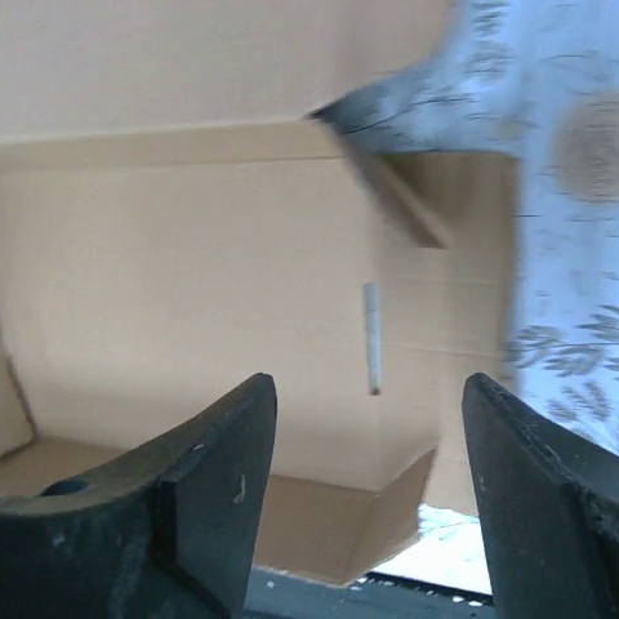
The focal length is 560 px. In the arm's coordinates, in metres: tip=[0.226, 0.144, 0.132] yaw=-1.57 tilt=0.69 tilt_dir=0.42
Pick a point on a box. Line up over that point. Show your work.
Box: at (102, 199)
Going straight down, the gripper lands at: (451, 294)
Error right in the picture ≈ -0.197 m
Error up in the picture ≈ 0.041 m
Picture right, in the arm's axes = (cos(yaw), sin(yaw)) = (cos(-1.57), sin(-1.57)) = (0.001, -1.000)
Picture up, in the arm's axes = (-sin(yaw), cos(yaw)) = (1.000, 0.001)
Move = error right × picture right + error up × picture up = -0.197 × (0.001, -1.000) + 0.041 × (1.000, 0.001) = (0.041, 0.197) m
Goal = tip + move = (0.226, 0.144) + (0.041, 0.197) = (0.267, 0.341) m
Distance to move = √(0.041² + 0.197²) = 0.201 m
Already lined up (within 0.02 m)? 0.201 ≥ 0.02, so no
